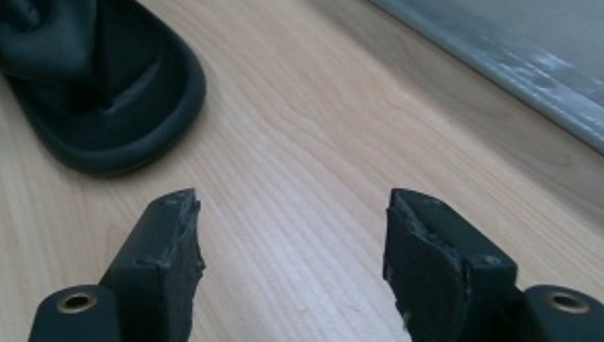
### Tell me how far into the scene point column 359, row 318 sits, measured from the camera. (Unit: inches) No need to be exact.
About 8 inches.

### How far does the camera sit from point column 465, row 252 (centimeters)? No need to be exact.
About 8 centimeters from the camera.

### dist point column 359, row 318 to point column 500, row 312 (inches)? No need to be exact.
Close to 5 inches.

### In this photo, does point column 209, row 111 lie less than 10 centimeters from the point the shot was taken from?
No.

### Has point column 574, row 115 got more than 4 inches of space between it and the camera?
Yes.

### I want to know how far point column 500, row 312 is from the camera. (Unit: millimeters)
I'd estimate 75 millimeters.

